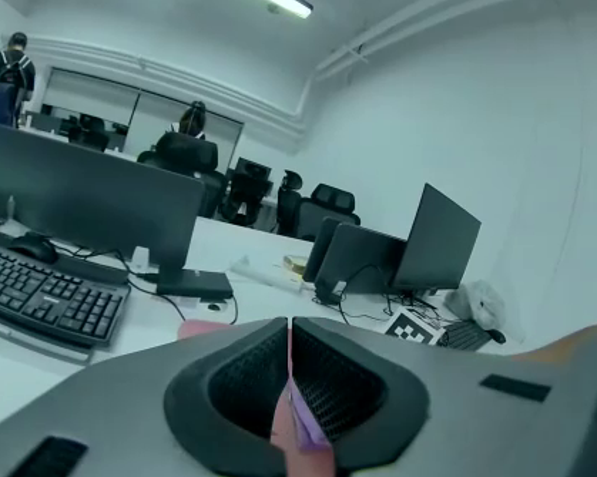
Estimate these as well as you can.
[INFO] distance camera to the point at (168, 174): 1.4 feet
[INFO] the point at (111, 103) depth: 7.4 feet
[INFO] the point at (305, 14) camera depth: 4.9 feet
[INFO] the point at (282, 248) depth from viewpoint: 3.5 feet
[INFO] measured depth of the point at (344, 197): 5.5 feet
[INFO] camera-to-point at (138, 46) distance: 6.0 feet
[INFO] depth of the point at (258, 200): 9.1 feet
